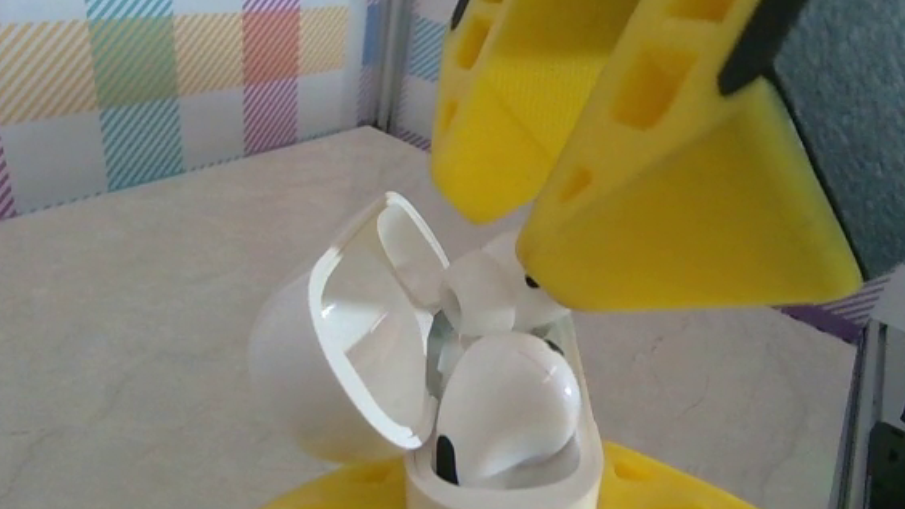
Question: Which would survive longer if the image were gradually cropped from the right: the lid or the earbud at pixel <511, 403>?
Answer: the lid

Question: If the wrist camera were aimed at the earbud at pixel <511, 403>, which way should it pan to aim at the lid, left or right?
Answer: left

